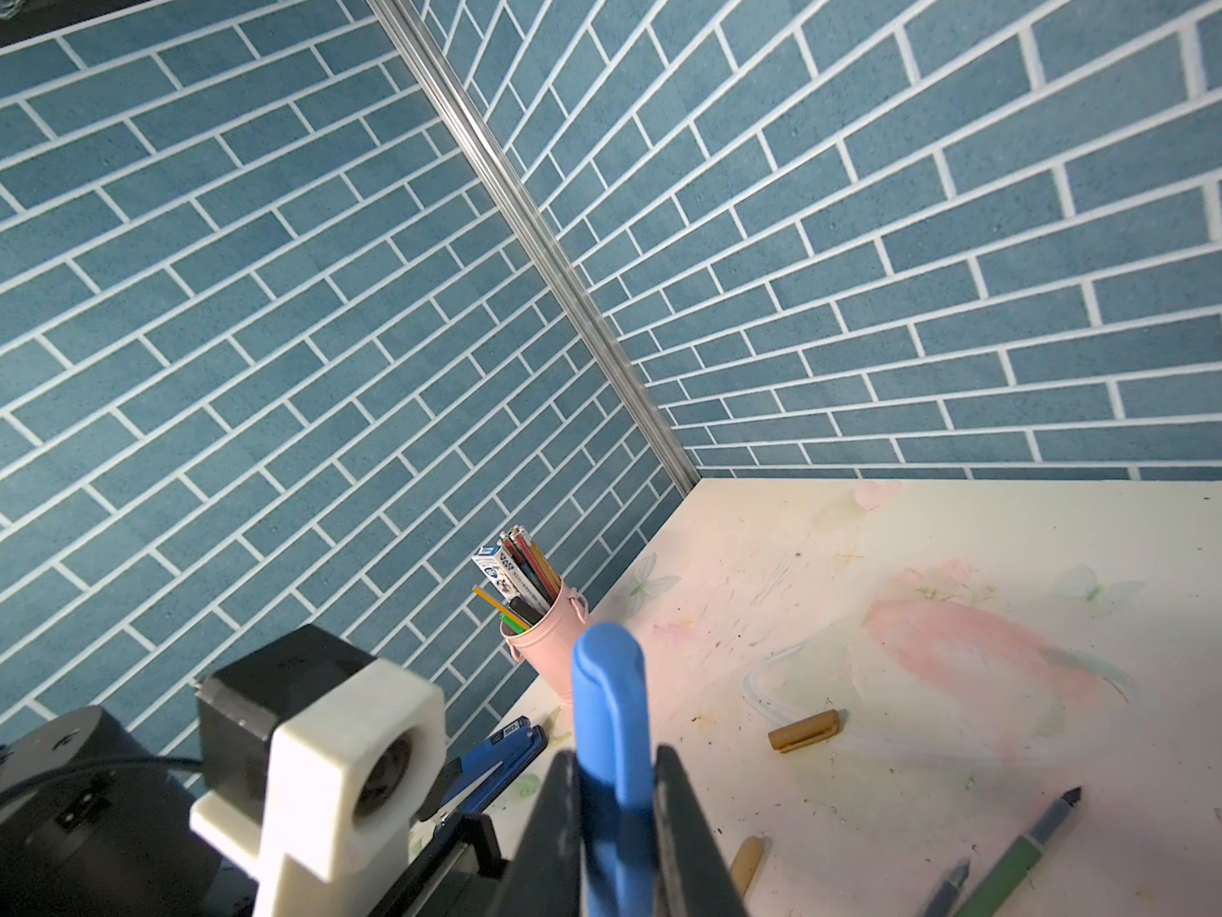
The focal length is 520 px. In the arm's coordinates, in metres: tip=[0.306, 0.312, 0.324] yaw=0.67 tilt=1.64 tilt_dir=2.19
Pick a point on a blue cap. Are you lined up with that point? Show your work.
Blue cap: at (609, 698)
Where the gripper would land if lowered vertically: below the picture
Gap right in the picture ~ 0.011 m
Gap up in the picture ~ -0.005 m (measured in the arm's xy plane; from this camera angle, the point appears above the landing spot)
Picture right, in the arm's axes = (cos(yaw), sin(yaw)) = (cos(0.67), sin(0.67)) = (0.784, 0.621)
Picture up, in the arm's axes = (-sin(yaw), cos(yaw)) = (-0.621, 0.784)
Move = gap right * picture right + gap up * picture up = 0.011 * (0.784, 0.621) + (-0.005) * (-0.621, 0.784) = (0.012, 0.003) m
Goal = tip + move = (0.306, 0.312) + (0.012, 0.003) = (0.318, 0.315) m
Length of the move = sqrt(0.012**2 + 0.003**2) = 0.012 m
Lined up (within 0.02 m)? 0.012 < 0.02, so yes
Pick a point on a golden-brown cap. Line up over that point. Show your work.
Golden-brown cap: at (803, 730)
Where the gripper would land if lowered vertically: below the picture
Gap right in the picture ~ -0.005 m
Gap up in the picture ~ 0.245 m
Picture right, in the arm's axes = (cos(yaw), sin(yaw)) = (cos(0.67), sin(0.67)) = (0.784, 0.621)
Picture up, in the arm's axes = (-sin(yaw), cos(yaw)) = (-0.621, 0.784)
Move = gap right * picture right + gap up * picture up = -0.005 * (0.784, 0.621) + 0.245 * (-0.621, 0.784) = (-0.156, 0.189) m
Goal = tip + move = (0.306, 0.312) + (-0.156, 0.189) = (0.150, 0.501) m
Length of the move = sqrt((-0.156)**2 + 0.189**2) = 0.245 m
Already lined up (within 0.02 m)? 0.245 >= 0.02, so no
